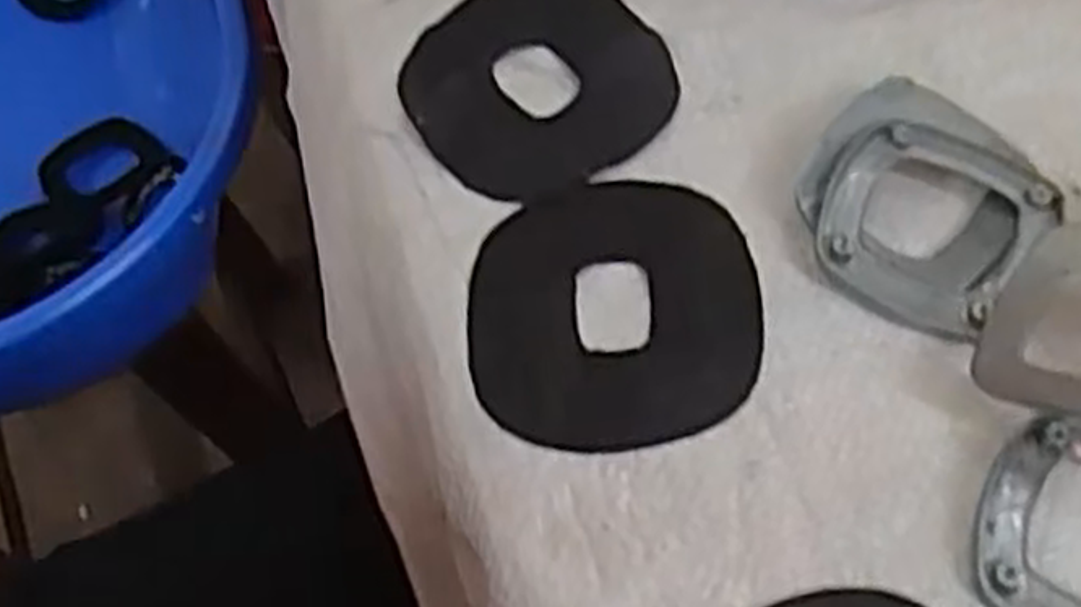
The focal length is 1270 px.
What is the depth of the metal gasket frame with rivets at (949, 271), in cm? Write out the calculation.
Endpoints: (820, 140), (1005, 278)
Real size ≈ 6.3 cm
Size in the image = √((1005 - 820)² + (278 - 140)²) = 231 px
Distance from the camera = focal length · real size / size in the image = 1270 · 6.3 / 231 = 34.6 cm
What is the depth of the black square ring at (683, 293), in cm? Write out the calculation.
Endpoints: (467, 317), (764, 317)
Real size ≈ 8.0 cm
Size in the image = 764 - 467 = 297 px
Distance from the camera = focal length · real size / size in the image = 1270 · 8.0 / 297 = 34.2 cm
